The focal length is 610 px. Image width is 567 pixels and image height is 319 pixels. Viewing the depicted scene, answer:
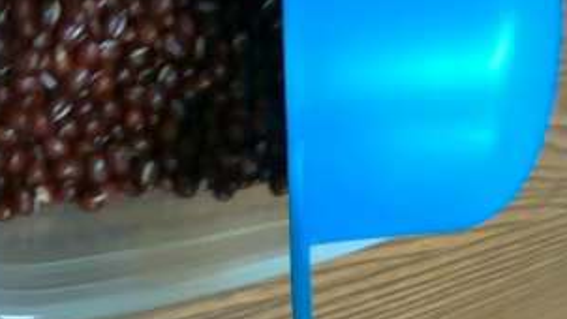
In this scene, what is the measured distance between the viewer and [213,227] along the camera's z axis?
0.22 m

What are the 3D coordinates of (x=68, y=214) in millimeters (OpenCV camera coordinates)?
(-66, 18, 192)

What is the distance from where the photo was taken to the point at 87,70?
150mm

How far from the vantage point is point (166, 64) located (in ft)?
0.53

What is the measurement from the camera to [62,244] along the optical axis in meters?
0.19

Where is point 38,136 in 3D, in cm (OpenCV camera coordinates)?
(-5.7, -0.5, 14.7)

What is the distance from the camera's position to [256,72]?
177mm

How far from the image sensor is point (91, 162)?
0.507ft

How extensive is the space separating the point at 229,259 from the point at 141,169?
0.253 ft

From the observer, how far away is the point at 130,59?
156 millimetres

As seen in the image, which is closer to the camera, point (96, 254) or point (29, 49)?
point (29, 49)

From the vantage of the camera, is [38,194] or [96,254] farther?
[96,254]

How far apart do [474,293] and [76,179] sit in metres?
0.24

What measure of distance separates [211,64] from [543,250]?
0.27m

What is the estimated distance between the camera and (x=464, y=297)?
0.32 m

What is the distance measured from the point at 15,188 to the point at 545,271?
0.32 meters

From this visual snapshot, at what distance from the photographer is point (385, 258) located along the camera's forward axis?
0.913ft

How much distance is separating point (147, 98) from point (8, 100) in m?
0.03

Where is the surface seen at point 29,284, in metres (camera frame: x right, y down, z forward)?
(-0.078, 0.039, 0.191)

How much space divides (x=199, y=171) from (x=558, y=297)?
301 millimetres
